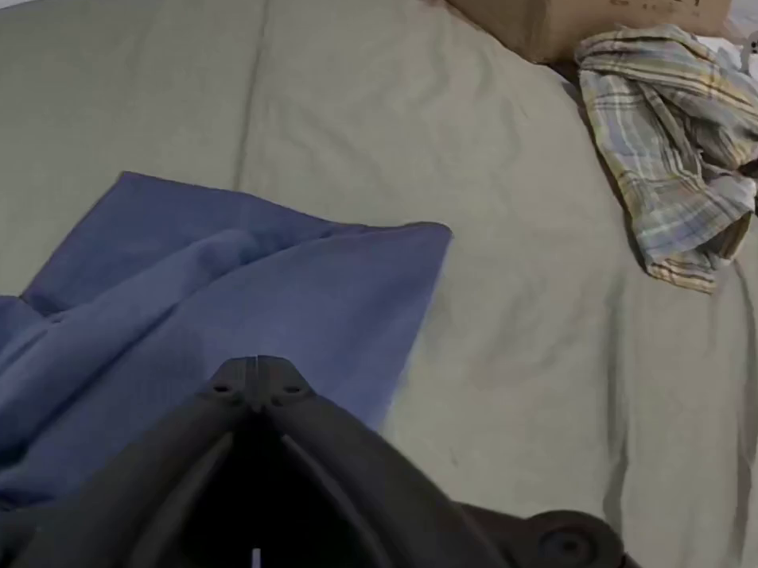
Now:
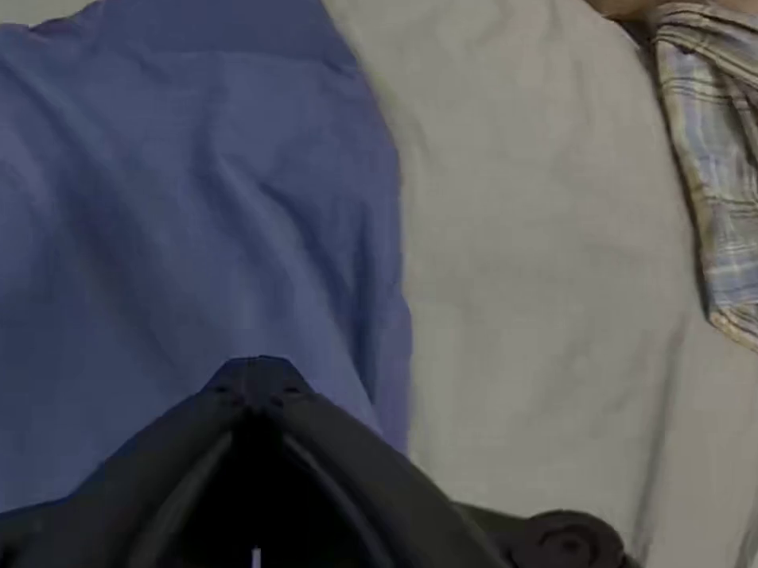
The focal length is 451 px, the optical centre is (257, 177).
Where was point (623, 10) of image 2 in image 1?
[550, 54]
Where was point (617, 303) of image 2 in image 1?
[556, 271]
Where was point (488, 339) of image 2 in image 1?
[447, 306]
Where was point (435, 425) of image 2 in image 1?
[413, 369]
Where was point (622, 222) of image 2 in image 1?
[554, 213]
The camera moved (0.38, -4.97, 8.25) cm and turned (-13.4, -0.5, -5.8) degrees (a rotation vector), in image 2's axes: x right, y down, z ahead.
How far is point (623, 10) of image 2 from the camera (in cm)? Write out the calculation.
Same point in image 1: (550, 54)
Lens distortion: too large to triangulate
Estimated depth ≈ 39.5 cm
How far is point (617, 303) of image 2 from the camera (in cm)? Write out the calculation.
Same point in image 1: (556, 271)
Lens distortion: too large to triangulate
Estimated depth ≈ 20.2 cm
